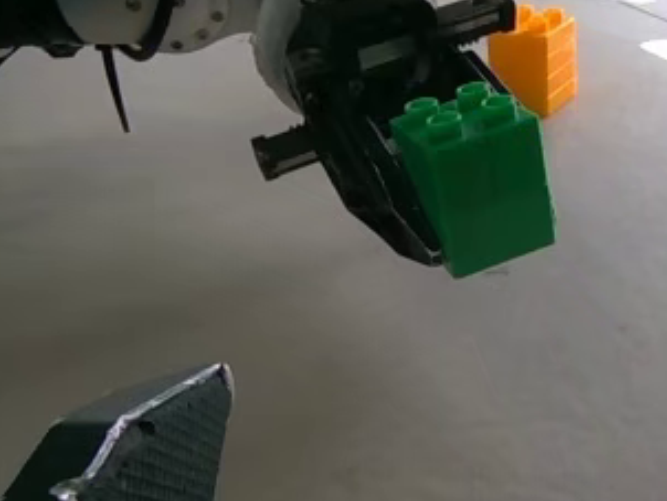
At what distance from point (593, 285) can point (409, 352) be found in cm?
6.4

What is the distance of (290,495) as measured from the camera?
21.5 centimetres

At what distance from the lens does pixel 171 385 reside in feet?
0.302

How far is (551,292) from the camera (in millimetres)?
268

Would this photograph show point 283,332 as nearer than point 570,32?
Yes

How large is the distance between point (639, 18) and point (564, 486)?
36.1 centimetres

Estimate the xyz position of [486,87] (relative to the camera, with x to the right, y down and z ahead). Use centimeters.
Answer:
(4.1, -4.4, 23.2)

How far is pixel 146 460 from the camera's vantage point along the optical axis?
0.263 feet

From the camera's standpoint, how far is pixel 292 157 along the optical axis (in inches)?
11.40

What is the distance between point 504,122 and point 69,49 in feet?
0.733

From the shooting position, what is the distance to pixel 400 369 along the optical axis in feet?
0.814

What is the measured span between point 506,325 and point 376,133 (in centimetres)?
7.0

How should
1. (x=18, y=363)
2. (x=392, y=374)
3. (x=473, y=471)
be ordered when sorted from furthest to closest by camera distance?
(x=18, y=363) → (x=392, y=374) → (x=473, y=471)

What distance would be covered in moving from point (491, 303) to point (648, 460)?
0.263 ft

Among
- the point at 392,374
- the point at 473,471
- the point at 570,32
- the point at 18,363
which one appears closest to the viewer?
the point at 473,471

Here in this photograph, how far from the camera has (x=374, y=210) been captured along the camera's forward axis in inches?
9.85

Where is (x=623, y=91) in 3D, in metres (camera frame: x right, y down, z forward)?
(0.136, -0.075, 0.398)

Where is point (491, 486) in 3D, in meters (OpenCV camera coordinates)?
(0.038, 0.057, 0.205)

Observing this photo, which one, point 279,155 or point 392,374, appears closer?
point 392,374

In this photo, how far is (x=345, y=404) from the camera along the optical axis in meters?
0.240

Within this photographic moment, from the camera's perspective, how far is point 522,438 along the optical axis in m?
0.217
